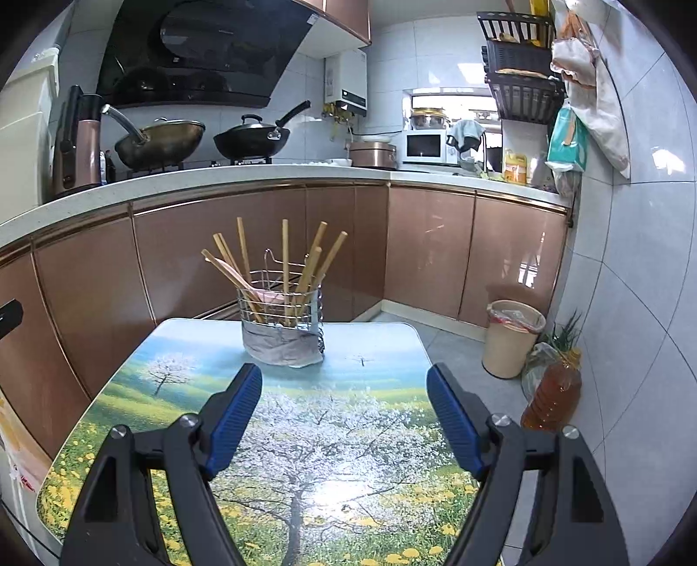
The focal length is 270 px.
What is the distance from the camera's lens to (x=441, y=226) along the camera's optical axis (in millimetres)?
1197

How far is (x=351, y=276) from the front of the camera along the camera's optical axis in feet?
3.978

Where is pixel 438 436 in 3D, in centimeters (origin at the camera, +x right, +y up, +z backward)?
(12.2, -18.9, -30.0)

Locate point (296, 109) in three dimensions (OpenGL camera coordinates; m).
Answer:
(-0.163, 0.619, -0.740)

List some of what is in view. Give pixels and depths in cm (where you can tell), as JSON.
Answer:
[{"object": "small table", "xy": [304, 435], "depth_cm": 30.9}, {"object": "oil bottle", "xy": [553, 391], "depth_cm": 62.3}, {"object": "white counter", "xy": [218, 179], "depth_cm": 57.8}, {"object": "pink spoon", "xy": [269, 296], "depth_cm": 42.0}, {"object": "wire utensil holder", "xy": [281, 314]}, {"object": "beige bin", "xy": [511, 337], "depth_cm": 90.5}]

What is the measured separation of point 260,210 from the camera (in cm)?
72.2

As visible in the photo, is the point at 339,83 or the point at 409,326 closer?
the point at 409,326

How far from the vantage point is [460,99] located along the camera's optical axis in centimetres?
139.4

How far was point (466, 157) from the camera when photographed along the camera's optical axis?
1364 mm

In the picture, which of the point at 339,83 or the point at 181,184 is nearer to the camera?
the point at 181,184

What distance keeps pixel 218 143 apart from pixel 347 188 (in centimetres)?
56.3

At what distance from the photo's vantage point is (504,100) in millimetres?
908

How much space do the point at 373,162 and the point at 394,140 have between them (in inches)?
12.88

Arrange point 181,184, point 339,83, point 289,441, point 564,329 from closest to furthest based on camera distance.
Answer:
point 289,441
point 181,184
point 564,329
point 339,83

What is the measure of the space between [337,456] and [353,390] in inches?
4.81

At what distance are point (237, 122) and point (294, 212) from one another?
730 mm

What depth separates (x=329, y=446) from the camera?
29.3 cm

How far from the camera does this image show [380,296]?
59.19 inches
